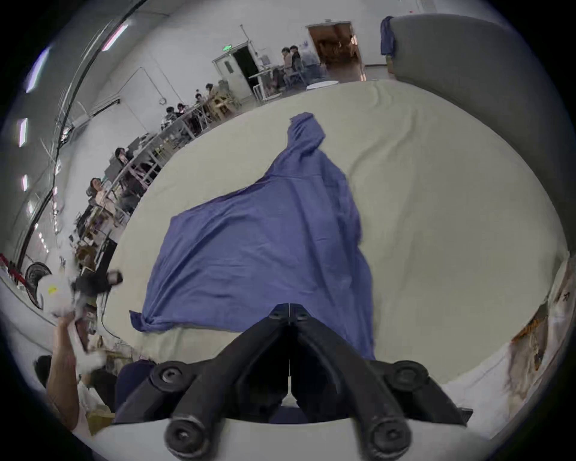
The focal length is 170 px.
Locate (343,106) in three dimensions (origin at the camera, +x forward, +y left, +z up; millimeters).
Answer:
(568, -231, 521)

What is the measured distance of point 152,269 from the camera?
393 mm

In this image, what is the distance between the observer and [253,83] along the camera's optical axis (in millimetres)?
4743

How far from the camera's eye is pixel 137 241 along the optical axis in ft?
1.804

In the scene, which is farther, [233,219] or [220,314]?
[233,219]

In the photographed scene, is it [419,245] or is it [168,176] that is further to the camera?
[168,176]

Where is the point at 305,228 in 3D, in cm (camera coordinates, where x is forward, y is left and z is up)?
(29.0, -3.1, 0.4)

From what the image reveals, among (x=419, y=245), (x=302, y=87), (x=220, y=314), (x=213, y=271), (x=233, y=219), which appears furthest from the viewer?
(x=302, y=87)

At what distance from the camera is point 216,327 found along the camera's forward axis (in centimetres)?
24.5

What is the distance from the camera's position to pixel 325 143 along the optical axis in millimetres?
427

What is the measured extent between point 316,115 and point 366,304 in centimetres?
66.9

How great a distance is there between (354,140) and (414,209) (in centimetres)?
26.0

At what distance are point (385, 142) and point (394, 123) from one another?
0.448 ft

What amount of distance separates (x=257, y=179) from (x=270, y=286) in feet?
0.944

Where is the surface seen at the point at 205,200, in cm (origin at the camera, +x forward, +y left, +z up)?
(46.9, 24.5, 8.9)

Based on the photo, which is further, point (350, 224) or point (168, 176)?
point (168, 176)

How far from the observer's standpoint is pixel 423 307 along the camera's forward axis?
6.37 inches

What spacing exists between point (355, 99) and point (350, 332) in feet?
2.865

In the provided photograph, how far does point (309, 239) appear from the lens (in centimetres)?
27.3

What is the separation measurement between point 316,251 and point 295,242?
0.041 metres

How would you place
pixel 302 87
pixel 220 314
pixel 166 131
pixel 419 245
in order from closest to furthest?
pixel 419 245, pixel 220 314, pixel 166 131, pixel 302 87

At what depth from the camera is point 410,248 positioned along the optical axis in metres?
0.210

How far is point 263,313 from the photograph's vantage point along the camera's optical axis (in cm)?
23.3
